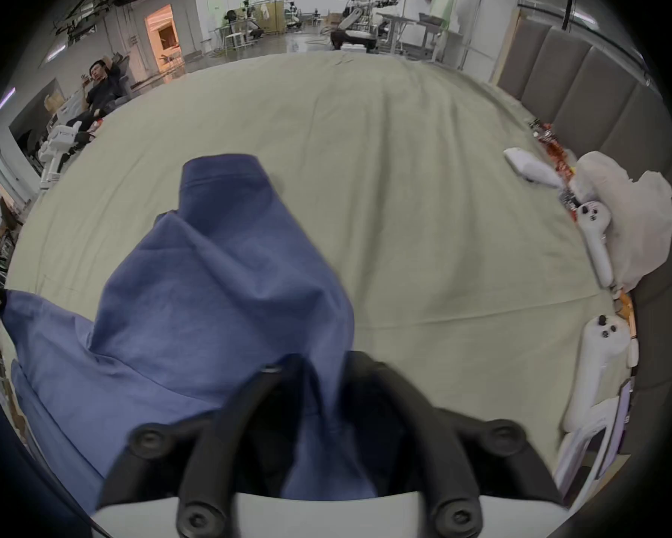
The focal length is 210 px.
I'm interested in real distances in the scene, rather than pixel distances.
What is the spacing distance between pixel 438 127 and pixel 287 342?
27.9 centimetres

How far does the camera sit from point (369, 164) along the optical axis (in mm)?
168

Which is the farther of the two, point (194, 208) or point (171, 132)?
point (171, 132)

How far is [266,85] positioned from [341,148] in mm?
249

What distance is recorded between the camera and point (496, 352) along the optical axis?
0.108m

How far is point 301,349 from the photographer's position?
4.39 inches

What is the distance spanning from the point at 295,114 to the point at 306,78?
16.9cm

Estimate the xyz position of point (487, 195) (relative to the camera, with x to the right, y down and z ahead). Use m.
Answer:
(0.144, -0.068, 0.162)

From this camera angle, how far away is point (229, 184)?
13.2 cm

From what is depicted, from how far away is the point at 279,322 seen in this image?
0.375 feet

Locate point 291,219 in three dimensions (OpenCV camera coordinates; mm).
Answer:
(-30, -34, 141)

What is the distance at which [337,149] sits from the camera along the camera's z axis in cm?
17.7

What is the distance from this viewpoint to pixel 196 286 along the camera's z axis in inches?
4.58

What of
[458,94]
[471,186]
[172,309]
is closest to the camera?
[172,309]

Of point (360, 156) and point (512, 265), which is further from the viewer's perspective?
point (360, 156)

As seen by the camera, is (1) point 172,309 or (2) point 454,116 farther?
(2) point 454,116

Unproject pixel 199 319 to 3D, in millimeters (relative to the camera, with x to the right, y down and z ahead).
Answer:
(-84, 32, 111)

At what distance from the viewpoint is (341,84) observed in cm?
25.8

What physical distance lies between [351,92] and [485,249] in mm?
277

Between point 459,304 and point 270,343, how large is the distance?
0.117 m

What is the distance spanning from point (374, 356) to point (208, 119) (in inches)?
13.49

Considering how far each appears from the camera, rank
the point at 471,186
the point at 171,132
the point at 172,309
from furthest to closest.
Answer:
the point at 171,132 > the point at 471,186 > the point at 172,309

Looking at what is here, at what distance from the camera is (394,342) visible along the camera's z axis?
0.368 feet
